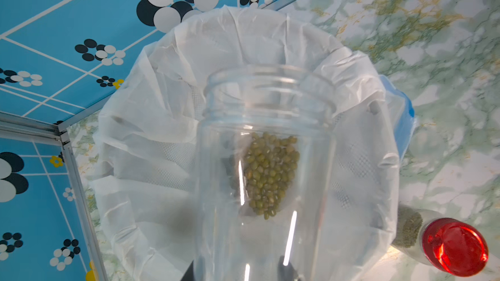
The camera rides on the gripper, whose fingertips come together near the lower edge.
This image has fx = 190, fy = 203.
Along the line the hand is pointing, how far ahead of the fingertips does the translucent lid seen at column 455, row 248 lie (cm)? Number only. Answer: 10
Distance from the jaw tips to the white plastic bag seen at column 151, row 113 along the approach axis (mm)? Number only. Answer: 129
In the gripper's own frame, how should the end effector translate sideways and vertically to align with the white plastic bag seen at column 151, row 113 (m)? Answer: left by 0.09, up by 0.04
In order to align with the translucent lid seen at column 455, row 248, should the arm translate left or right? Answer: right
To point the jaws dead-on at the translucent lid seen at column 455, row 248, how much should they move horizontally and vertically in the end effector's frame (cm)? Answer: right by 27, down by 11
